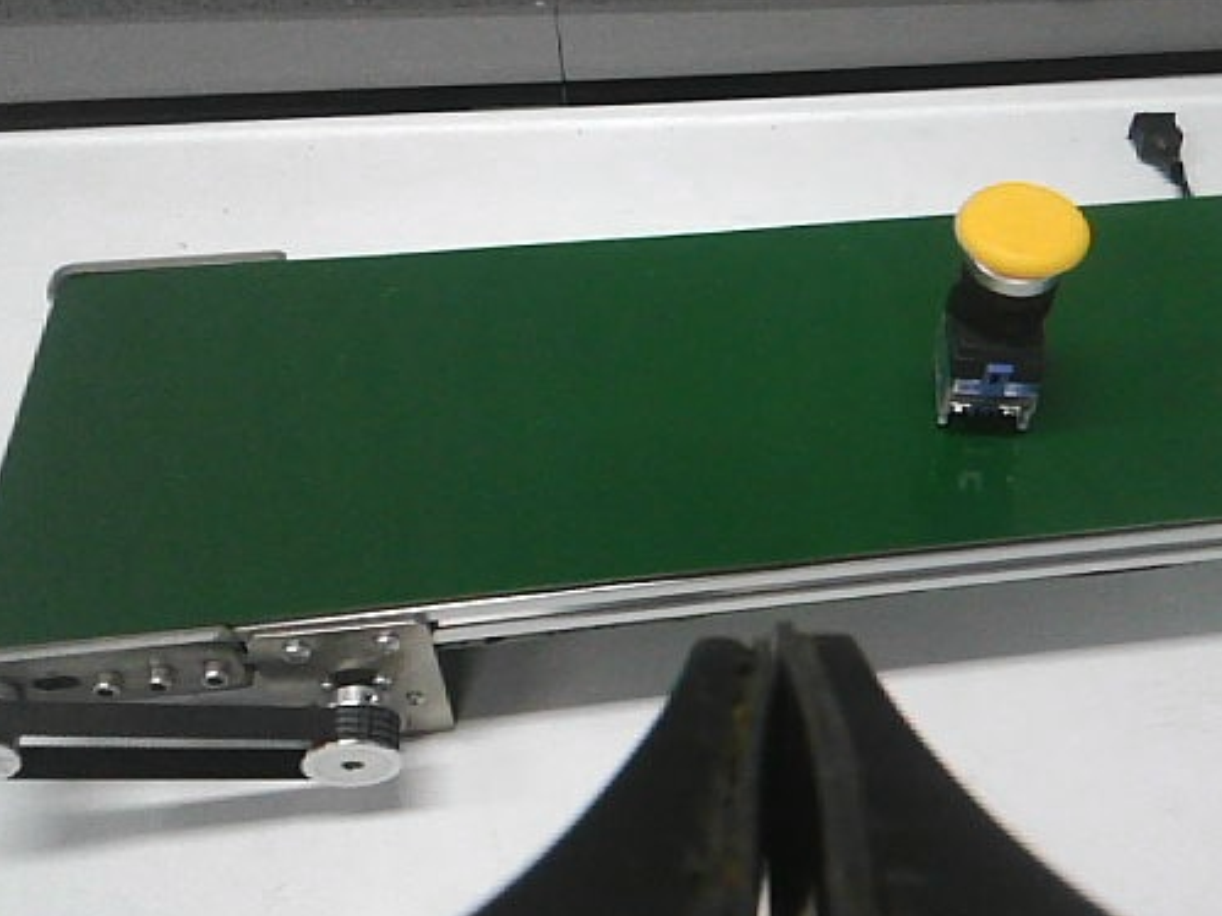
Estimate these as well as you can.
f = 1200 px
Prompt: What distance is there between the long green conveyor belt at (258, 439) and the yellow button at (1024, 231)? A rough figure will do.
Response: Best guess: 24 centimeters.

